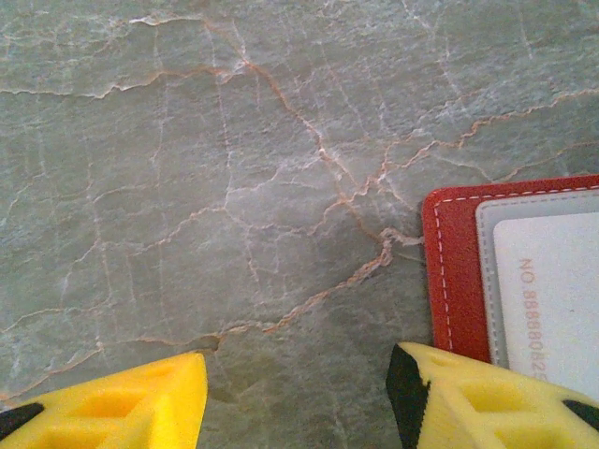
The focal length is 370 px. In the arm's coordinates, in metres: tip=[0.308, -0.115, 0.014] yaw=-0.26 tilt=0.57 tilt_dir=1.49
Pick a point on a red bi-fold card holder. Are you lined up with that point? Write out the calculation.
Red bi-fold card holder: at (477, 224)
Spot straight below the gripper: (301, 357)
Error right in the picture ≈ 0.046 m
Error up in the picture ≈ 0.033 m
Picture right, in the arm's axes = (cos(yaw), sin(yaw)) = (cos(-0.26), sin(-0.26)) = (0.966, -0.257)
Picture up, in the arm's axes = (-sin(yaw), cos(yaw)) = (0.257, 0.966)
Move = error right × picture right + error up × picture up = 0.046 × (0.966, -0.257) + 0.033 × (0.257, 0.966) = (0.053, 0.020) m
Target = tip + move = (0.308, -0.115) + (0.053, 0.020) = (0.361, -0.095) m
Length of the move = √(0.053² + 0.020²) = 0.057 m
Lined up (within 0.02 m)? 0.057 ≥ 0.02, so no
